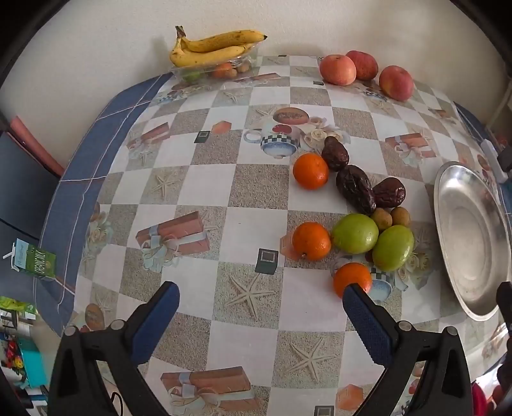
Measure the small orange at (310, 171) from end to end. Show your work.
True size ≈ 3.9 cm
Opposite edges: (301, 155), (320, 187)
Apparent size = √((320 - 301)² + (187 - 155)²) = 37 px
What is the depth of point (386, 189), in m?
0.177
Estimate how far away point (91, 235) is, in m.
0.229
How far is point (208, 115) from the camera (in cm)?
27.7
